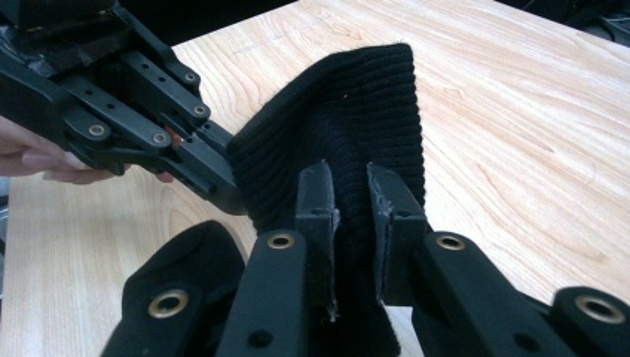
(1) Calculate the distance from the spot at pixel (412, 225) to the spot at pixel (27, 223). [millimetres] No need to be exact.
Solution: 326 mm
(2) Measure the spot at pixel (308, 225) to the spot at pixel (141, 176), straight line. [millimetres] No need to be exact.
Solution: 262 mm
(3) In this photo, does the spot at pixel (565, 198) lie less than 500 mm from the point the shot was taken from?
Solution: yes
